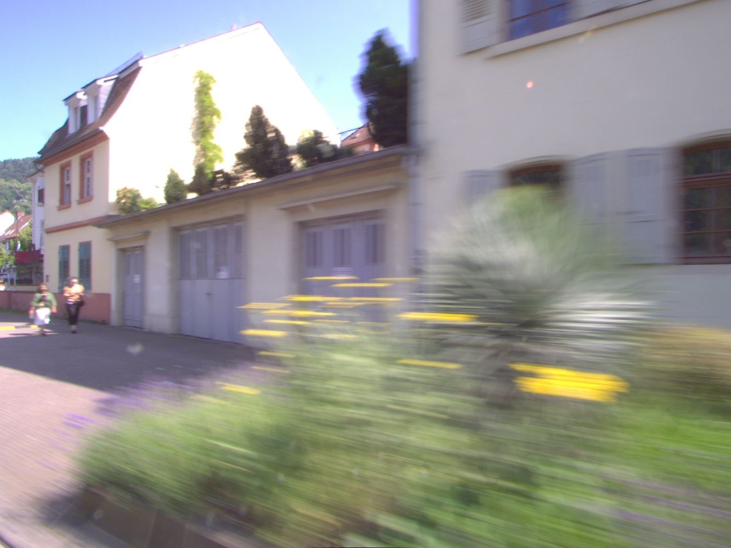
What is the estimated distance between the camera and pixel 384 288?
8255 mm

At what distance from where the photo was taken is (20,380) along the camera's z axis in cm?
678

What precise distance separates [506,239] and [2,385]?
7.35 meters

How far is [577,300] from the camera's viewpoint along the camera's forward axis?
2.58 metres

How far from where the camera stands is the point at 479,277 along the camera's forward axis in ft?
8.74

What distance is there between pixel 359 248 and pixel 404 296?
1.52m

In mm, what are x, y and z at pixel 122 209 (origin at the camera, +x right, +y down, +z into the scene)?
(-9378, -2375, 17266)

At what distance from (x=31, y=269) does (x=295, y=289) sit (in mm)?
29217

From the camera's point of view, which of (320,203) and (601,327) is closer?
(601,327)

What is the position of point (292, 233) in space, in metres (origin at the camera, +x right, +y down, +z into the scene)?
(-1.58, -0.85, 9.77)

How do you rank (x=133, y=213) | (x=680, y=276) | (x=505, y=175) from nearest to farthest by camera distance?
(x=680, y=276) < (x=505, y=175) < (x=133, y=213)

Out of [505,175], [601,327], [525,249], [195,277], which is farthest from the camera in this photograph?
[195,277]

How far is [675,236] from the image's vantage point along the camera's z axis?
575cm

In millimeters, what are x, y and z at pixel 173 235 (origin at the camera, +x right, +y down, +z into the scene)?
(-5836, -1110, 13567)

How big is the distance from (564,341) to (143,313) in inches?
618

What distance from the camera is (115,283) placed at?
16598mm

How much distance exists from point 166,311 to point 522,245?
13.2 m

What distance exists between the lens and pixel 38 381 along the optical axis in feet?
22.0

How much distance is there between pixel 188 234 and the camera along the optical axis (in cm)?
1341

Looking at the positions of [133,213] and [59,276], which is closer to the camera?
[133,213]

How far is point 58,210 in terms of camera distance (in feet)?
66.9

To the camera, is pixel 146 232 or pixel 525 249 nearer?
pixel 525 249

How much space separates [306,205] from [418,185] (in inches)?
111
